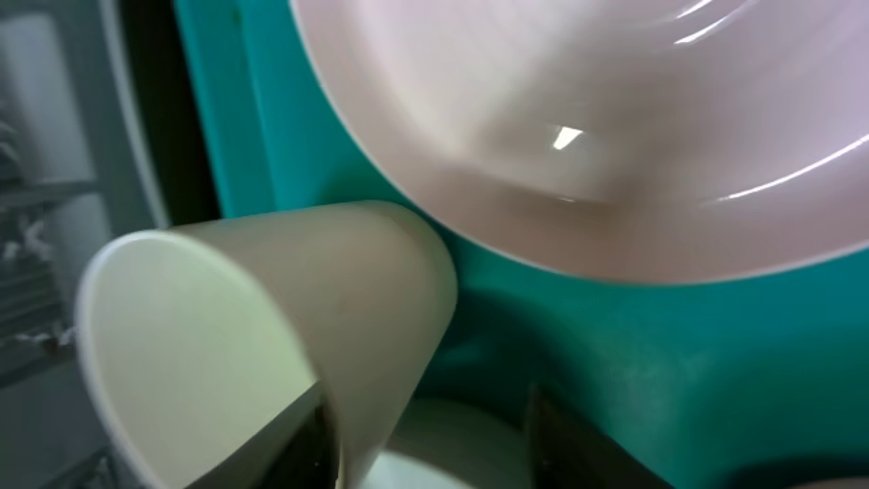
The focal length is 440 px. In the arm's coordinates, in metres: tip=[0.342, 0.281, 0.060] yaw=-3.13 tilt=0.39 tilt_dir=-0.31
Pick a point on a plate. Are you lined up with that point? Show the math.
Plate: pixel (626, 136)
Spot straight below the gripper: (498, 293)
Offset right in the image ≈ 0.034 m
Offset up in the image ≈ 0.054 m
Image right, in the arm's axes = (cos(yaw), sin(yaw)) = (cos(-3.13), sin(-3.13)) = (-1.000, -0.012)
Image up, in the arm's axes = (-sin(yaw), cos(yaw)) = (0.012, -1.000)
Move = offset right * image right + offset up * image up = 0.034 * (-1.000, -0.012) + 0.054 * (0.012, -1.000) = (-0.033, -0.054) m
Target = tip + move = (0.342, 0.281) + (-0.033, -0.054) = (0.309, 0.227) m
Distance to move = sqrt((-0.033)^2 + (-0.054)^2) = 0.063 m
Lined up (within 0.02 m)? 0.063 >= 0.02, so no
